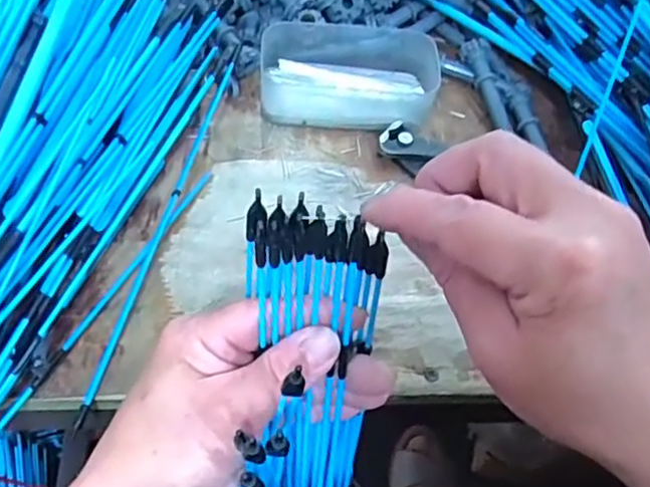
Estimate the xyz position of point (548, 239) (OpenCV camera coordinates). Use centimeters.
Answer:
(6.2, -0.1, 18.1)

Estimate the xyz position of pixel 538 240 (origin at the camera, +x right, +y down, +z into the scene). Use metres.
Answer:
(0.059, -0.001, 0.182)

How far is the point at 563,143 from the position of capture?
1.529ft

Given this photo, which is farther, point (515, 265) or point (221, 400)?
point (221, 400)

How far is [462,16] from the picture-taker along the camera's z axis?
1.559ft

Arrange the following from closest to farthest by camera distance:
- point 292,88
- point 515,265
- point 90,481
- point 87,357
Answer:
1. point 515,265
2. point 90,481
3. point 87,357
4. point 292,88

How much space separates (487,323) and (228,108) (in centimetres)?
29.3

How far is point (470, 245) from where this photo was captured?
19.3 cm

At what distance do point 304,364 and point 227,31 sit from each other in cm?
28.8

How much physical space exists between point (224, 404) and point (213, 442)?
0.014 metres

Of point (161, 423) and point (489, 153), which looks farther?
point (161, 423)

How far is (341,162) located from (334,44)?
9.5 centimetres

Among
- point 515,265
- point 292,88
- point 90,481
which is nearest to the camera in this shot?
point 515,265

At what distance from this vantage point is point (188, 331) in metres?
0.256

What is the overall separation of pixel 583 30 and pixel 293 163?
20.9cm

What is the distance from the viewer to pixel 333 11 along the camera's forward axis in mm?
473

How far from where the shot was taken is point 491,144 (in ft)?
0.676

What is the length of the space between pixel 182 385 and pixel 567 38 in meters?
0.349

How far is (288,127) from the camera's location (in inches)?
17.36

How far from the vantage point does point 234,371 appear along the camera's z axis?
0.252m

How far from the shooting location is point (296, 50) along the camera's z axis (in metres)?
0.458

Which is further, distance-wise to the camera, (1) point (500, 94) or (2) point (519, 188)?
(1) point (500, 94)

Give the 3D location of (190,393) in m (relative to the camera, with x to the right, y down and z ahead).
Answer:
(-0.050, 0.056, 0.241)
